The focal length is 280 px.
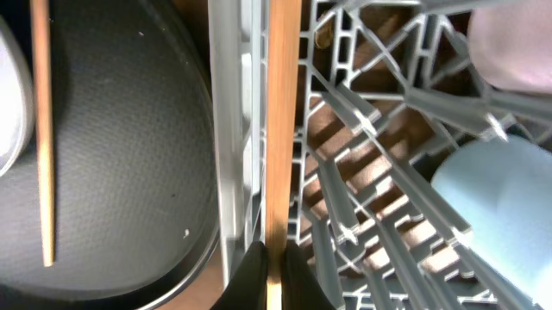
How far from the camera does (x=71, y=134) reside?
218 millimetres

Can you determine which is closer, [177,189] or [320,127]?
[320,127]

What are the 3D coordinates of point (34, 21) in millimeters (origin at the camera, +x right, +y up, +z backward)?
(-161, 89, -186)

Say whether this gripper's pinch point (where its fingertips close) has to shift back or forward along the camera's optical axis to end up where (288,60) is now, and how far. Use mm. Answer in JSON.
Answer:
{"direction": "back", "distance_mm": 22}

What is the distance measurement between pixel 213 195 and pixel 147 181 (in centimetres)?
5.6

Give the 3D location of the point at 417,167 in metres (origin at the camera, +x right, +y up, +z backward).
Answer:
(0.105, -0.010, -0.203)

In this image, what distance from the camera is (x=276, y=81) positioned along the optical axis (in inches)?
2.93

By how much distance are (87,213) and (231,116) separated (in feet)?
0.70

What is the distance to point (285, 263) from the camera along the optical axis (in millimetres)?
77

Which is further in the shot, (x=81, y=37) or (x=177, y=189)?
(x=177, y=189)

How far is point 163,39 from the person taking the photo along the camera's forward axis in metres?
0.19

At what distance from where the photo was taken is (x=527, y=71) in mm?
139

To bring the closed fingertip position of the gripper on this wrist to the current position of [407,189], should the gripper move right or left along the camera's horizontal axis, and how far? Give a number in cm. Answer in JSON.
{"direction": "right", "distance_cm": 8.4}

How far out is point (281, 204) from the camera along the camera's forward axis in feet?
0.28

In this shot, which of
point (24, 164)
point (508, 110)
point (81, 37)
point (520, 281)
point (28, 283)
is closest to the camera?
point (520, 281)

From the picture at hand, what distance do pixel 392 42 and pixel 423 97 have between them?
0.125ft

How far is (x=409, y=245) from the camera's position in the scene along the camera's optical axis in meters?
0.24

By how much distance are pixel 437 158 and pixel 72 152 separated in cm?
28.0

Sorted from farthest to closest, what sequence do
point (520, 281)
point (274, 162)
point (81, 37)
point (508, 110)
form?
point (81, 37), point (508, 110), point (520, 281), point (274, 162)

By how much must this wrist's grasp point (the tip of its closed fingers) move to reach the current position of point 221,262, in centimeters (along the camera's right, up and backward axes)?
(-4.8, -6.5, -16.3)

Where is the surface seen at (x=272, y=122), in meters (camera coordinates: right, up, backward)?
(0.000, 0.009, -0.079)

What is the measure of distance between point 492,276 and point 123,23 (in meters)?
0.29

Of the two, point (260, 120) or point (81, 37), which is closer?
point (260, 120)

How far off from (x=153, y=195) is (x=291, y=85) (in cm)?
19.8

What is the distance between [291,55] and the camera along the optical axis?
73mm

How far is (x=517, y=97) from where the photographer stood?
162 millimetres

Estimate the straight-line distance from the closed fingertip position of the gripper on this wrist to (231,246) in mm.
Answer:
40
